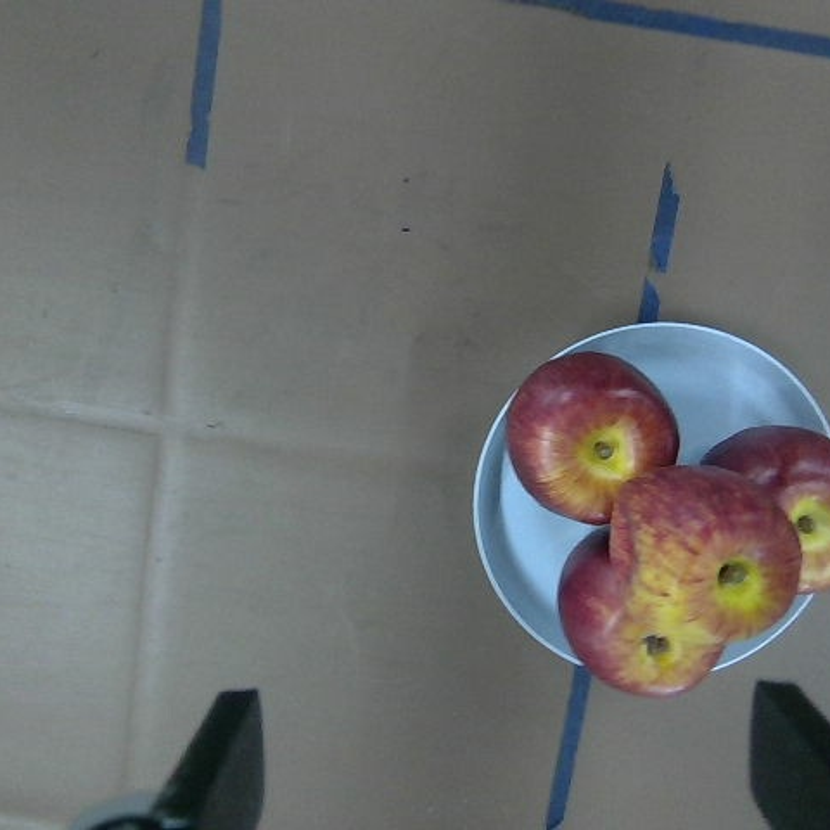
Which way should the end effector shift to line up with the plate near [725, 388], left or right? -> I'd say right.
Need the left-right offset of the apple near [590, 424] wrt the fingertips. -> 5.0cm to the right, roughly.
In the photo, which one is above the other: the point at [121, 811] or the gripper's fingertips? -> The gripper's fingertips appear above the point at [121, 811] in the photo.
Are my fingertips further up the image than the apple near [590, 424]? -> No.
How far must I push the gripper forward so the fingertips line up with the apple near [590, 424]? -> The apple near [590, 424] is 18.5cm ahead.
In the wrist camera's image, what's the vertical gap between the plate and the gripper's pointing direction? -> Move 4.9cm up.
